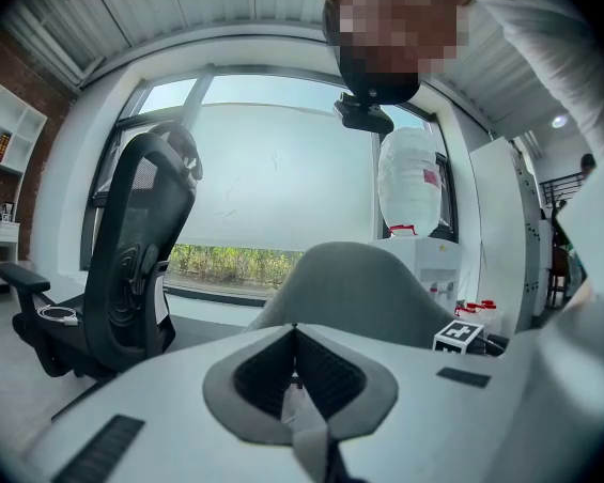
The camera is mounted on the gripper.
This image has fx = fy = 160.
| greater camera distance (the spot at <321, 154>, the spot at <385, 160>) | the spot at <321, 154> |
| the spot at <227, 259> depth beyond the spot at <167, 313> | 613 mm |
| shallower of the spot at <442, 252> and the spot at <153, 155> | the spot at <153, 155> |
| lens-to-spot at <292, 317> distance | 271 mm |
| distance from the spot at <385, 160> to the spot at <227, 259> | 1086 mm |
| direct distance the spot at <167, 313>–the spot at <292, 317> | 502 mm |
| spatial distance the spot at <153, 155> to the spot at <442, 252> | 889 mm |
